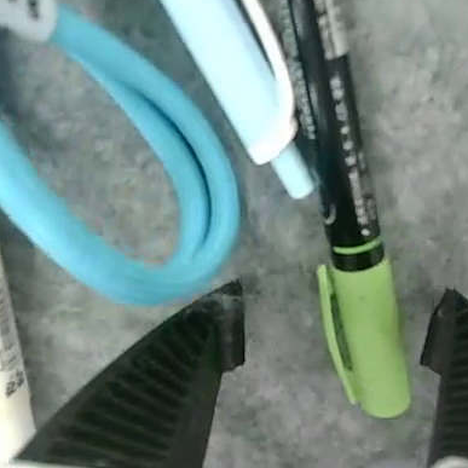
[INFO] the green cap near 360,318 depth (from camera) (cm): 12
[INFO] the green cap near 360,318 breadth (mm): 16
